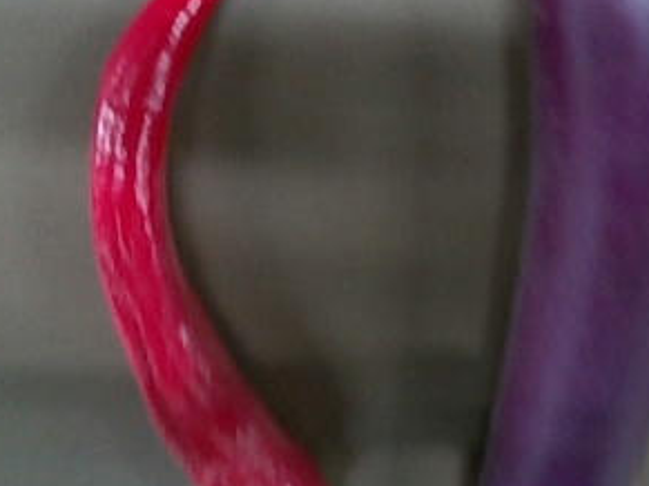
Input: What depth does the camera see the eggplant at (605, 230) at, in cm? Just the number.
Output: 17.9
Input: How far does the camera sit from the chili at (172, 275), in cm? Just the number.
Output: 19.9
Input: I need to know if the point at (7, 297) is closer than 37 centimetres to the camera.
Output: yes
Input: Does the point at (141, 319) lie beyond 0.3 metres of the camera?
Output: no
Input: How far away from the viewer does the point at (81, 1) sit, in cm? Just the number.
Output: 18.6
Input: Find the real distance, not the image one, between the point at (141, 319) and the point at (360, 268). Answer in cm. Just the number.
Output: 5.4
